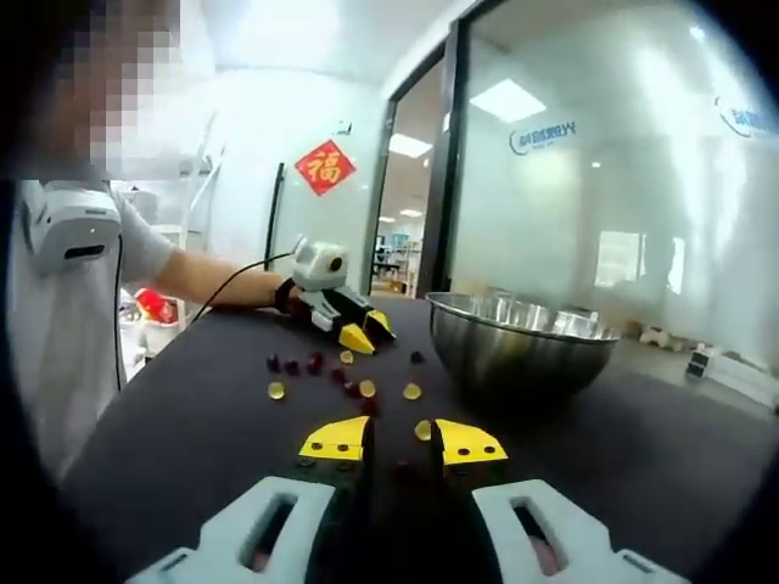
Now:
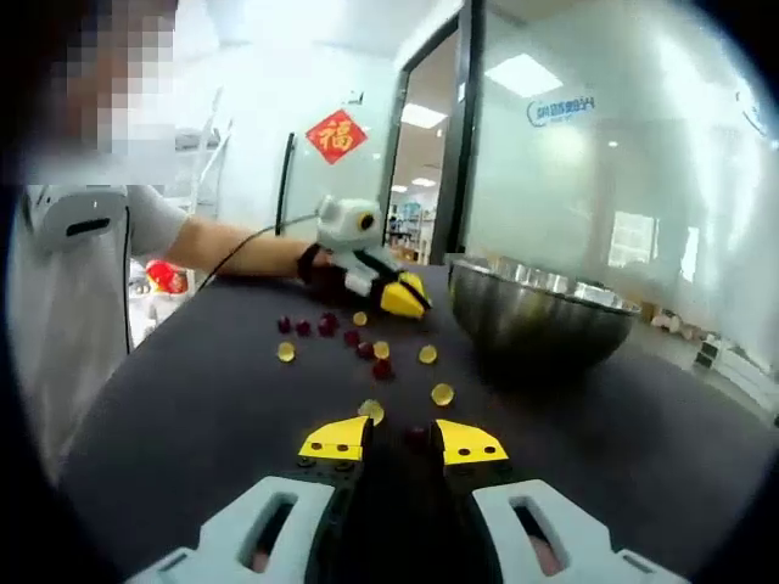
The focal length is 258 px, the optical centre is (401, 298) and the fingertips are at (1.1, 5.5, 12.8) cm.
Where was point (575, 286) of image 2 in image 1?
[556, 316]
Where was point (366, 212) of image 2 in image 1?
[336, 254]
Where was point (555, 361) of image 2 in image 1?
[536, 395]
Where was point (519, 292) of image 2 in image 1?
[496, 333]
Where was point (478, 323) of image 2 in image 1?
[459, 362]
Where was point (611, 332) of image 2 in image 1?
[588, 365]
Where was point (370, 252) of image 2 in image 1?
[340, 291]
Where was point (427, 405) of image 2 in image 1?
[411, 440]
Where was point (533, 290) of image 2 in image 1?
[511, 330]
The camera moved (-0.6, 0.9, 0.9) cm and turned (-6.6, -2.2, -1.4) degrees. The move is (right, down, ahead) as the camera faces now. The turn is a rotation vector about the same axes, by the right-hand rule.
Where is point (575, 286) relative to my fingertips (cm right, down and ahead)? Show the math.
Same point in image 1: (556, 316)
Lens distortion: too large to triangulate
Depth by eye: about 25.2 cm
Right of the camera: about 20.3 cm
Down from the camera: about -1.4 cm
Offset = (right, down, depth) - fingertips = (20.3, -1.4, 25.2) - (1.1, 5.5, 12.8) = (19.2, -6.9, 12.4) cm
Would the fingertips close on that exact spot? no
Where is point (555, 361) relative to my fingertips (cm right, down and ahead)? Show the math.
Same point in image 1: (536, 395)
Lens distortion: too large to triangulate
Depth by eye: about 15.5 cm
Right of the camera: about 10.9 cm
Down from the camera: about 4.5 cm
Offset = (right, down, depth) - fingertips = (10.9, 4.5, 15.5) - (1.1, 5.5, 12.8) = (9.8, -1.0, 2.7) cm
Would the fingertips close on that exact spot? no
